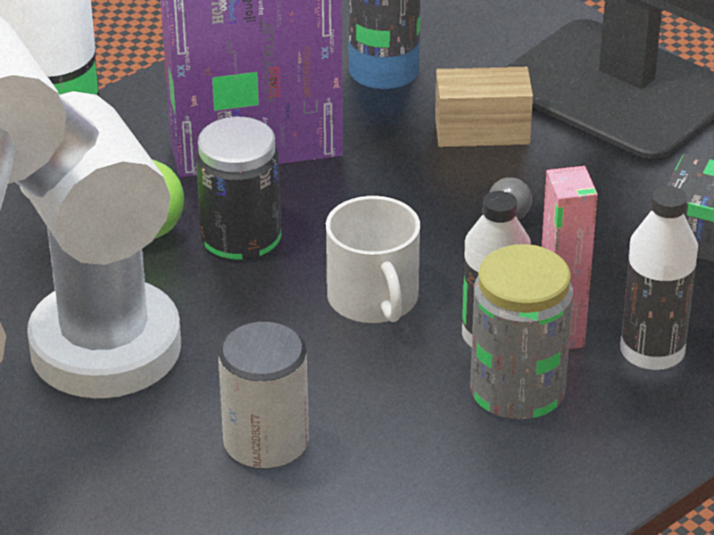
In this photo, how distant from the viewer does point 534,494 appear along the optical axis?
6.053 feet

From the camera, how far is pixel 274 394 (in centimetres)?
181.1

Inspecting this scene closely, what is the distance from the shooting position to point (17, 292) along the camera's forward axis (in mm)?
2054

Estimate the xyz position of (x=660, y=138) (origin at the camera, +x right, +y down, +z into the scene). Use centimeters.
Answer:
(31.0, -13.2, 222.6)

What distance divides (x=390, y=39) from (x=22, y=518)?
0.710 metres

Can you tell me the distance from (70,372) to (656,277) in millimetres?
522

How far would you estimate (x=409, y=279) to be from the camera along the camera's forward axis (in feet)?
6.582

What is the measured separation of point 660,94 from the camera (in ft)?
7.501

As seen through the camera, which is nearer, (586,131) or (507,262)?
(507,262)

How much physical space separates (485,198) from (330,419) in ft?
0.780

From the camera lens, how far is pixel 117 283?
1896mm

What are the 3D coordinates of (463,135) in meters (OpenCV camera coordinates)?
(0.109, -0.135, 2.225)

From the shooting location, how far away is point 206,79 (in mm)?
2126

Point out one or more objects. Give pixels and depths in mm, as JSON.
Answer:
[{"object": "block", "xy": [483, 106], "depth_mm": 2204}, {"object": "jar", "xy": [238, 188], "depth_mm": 2029}]

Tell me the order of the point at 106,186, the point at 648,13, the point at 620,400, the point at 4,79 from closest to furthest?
1. the point at 4,79
2. the point at 106,186
3. the point at 620,400
4. the point at 648,13

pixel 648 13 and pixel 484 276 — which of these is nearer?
pixel 484 276

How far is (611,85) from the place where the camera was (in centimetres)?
230.1

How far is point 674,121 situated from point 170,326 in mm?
609
